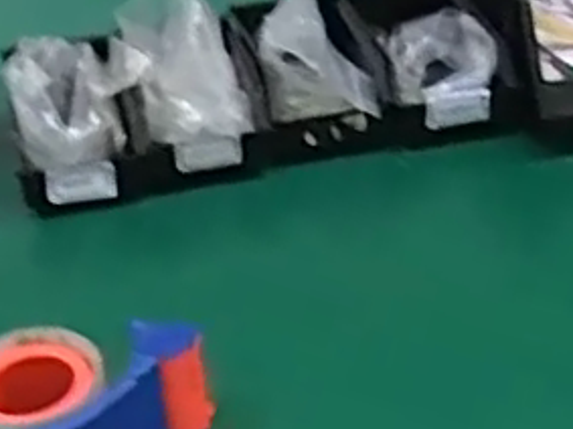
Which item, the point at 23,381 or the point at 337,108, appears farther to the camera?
the point at 337,108

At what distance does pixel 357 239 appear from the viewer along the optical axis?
92.9 centimetres

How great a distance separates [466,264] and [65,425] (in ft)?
1.218

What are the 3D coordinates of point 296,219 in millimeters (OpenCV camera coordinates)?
(8, 4, 936)

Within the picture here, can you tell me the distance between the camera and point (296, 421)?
0.774 metres

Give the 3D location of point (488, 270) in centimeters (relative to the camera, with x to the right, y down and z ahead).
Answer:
(15.3, 4.2, 90.8)

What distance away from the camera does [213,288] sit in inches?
34.44

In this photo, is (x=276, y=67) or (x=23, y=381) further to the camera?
(x=276, y=67)

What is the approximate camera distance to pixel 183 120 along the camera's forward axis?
3.229ft

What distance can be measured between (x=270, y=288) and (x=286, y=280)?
0.016m

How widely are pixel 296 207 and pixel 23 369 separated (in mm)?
304

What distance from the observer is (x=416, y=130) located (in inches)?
40.37

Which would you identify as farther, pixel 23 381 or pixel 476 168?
pixel 476 168

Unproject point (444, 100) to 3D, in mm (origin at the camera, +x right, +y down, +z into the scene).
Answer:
(136, -99, 1025)

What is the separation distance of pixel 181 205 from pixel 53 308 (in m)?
0.143

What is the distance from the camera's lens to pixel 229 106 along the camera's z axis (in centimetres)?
98.0

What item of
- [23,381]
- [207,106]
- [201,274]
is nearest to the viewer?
[23,381]

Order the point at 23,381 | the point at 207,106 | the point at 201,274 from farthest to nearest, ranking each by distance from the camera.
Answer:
the point at 207,106 > the point at 201,274 > the point at 23,381

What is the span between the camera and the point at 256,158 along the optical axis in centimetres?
100.6

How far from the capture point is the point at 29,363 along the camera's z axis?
72.0 centimetres

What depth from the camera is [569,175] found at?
101.0 centimetres

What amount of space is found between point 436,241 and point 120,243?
24.8 centimetres

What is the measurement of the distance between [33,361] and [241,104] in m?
0.344
